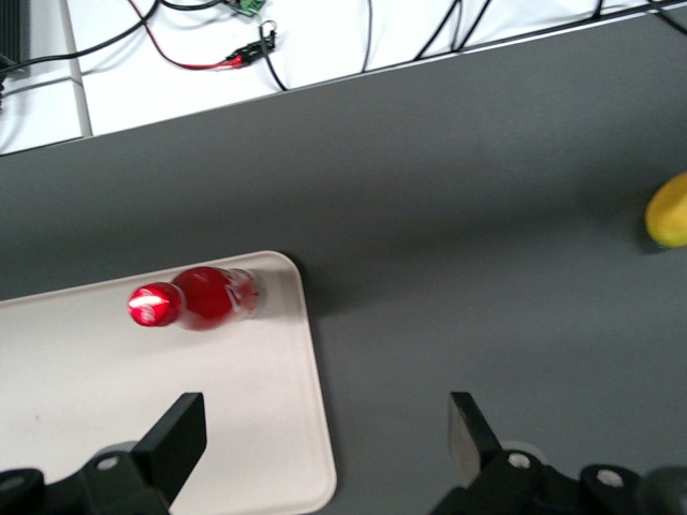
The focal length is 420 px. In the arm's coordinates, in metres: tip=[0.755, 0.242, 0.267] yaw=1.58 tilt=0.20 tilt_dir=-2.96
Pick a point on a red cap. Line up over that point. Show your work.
Red cap: pixel (156, 303)
Going straight down, the gripper lands at: (350, 328)
Error right in the picture ≈ -0.110 m
Error up in the picture ≈ 0.035 m
Picture right, in the arm's axes = (cos(yaw), sin(yaw)) = (cos(1.58), sin(1.58)) = (-0.009, 1.000)
Picture up, in the arm's axes = (-sin(yaw), cos(yaw)) = (-1.000, -0.009)
Move = error right * picture right + error up * picture up = -0.110 * (-0.009, 1.000) + 0.035 * (-1.000, -0.009) = (-0.034, -0.110) m
Goal = tip + move = (0.755, 0.242) + (-0.034, -0.110) = (0.721, 0.132) m
Distance to move = sqrt((-0.034)^2 + (-0.110)^2) = 0.115 m
Lined up before moving (within 0.02 m)? 0.115 >= 0.02, so no
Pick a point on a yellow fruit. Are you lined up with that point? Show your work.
Yellow fruit: pixel (667, 209)
Going straight down, the gripper lands at: (350, 328)
Error right in the picture ≈ 0.304 m
Error up in the picture ≈ 0.111 m
Picture right, in the arm's axes = (cos(yaw), sin(yaw)) = (cos(1.58), sin(1.58)) = (-0.009, 1.000)
Picture up, in the arm's axes = (-sin(yaw), cos(yaw)) = (-1.000, -0.009)
Move = error right * picture right + error up * picture up = 0.304 * (-0.009, 1.000) + 0.111 * (-1.000, -0.009) = (-0.114, 0.303) m
Goal = tip + move = (0.755, 0.242) + (-0.114, 0.303) = (0.641, 0.545) m
Distance to move = sqrt((-0.114)^2 + 0.303^2) = 0.324 m
Lined up (within 0.02 m)? 0.324 >= 0.02, so no
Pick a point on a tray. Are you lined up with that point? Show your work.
Tray: pixel (91, 378)
Going straight down, the gripper lands at: (350, 328)
Error right in the picture ≈ -0.276 m
Error up in the picture ≈ -0.049 m
Picture right, in the arm's axes = (cos(yaw), sin(yaw)) = (cos(1.58), sin(1.58)) = (-0.009, 1.000)
Picture up, in the arm's axes = (-sin(yaw), cos(yaw)) = (-1.000, -0.009)
Move = error right * picture right + error up * picture up = -0.276 * (-0.009, 1.000) + (-0.049) * (-1.000, -0.009) = (0.051, -0.276) m
Goal = tip + move = (0.755, 0.242) + (0.051, -0.276) = (0.806, -0.034) m
Distance to move = sqrt(0.051^2 + (-0.276)^2) = 0.281 m
Lined up (within 0.02 m)? 0.281 >= 0.02, so no
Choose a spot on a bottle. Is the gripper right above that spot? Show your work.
Bottle: pixel (206, 297)
Going straight down, the gripper lands at: (350, 328)
Error right in the picture ≈ -0.097 m
Error up in the picture ≈ 0.037 m
Picture right, in the arm's axes = (cos(yaw), sin(yaw)) = (cos(1.58), sin(1.58)) = (-0.009, 1.000)
Picture up, in the arm's axes = (-sin(yaw), cos(yaw)) = (-1.000, -0.009)
Move = error right * picture right + error up * picture up = -0.097 * (-0.009, 1.000) + 0.037 * (-1.000, -0.009) = (-0.036, -0.097) m
Goal = tip + move = (0.755, 0.242) + (-0.036, -0.097) = (0.719, 0.145) m
Distance to move = sqrt((-0.036)^2 + (-0.097)^2) = 0.103 m
Lined up (within 0.02 m)? 0.103 >= 0.02, so no
